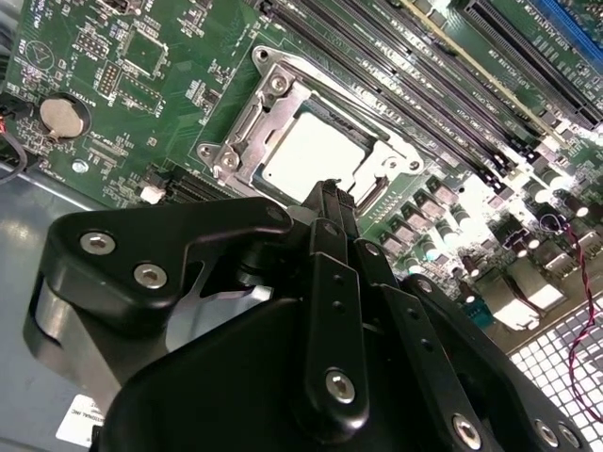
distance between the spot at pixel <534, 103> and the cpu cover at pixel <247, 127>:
13.9 cm
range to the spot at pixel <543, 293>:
20.8 cm
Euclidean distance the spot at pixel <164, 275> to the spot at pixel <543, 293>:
21.4 cm
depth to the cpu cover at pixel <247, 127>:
18.0 cm
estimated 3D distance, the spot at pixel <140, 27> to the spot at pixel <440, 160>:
15.7 cm
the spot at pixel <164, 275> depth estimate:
7.5 cm
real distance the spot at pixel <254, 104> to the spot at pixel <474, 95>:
10.4 cm
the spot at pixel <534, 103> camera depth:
17.8 cm
